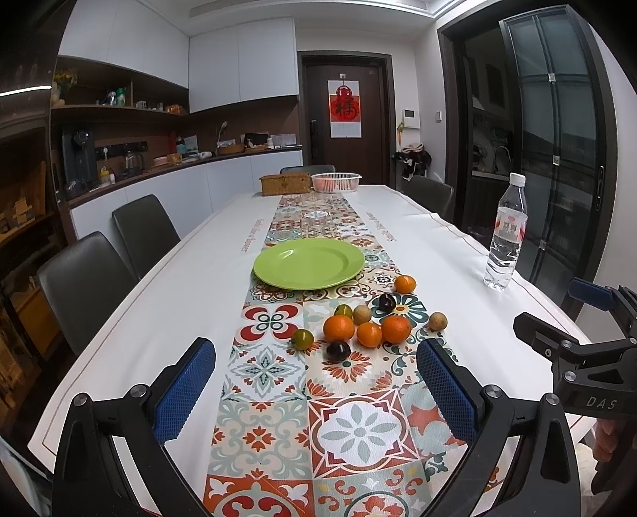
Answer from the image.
**Question:** the depth at pixel [146, 151], in feet?
**Answer:** around 4.9 feet

**Question:** pixel [252, 175] vs pixel [340, 372], which is further away
**Answer:** pixel [252, 175]

**Question:** Which sits further from the lens, pixel [356, 177] or pixel [231, 108]?
**Answer:** pixel [231, 108]

**Question:** Which one's further back, pixel [162, 152] or pixel [327, 189]?
**Answer:** pixel [162, 152]

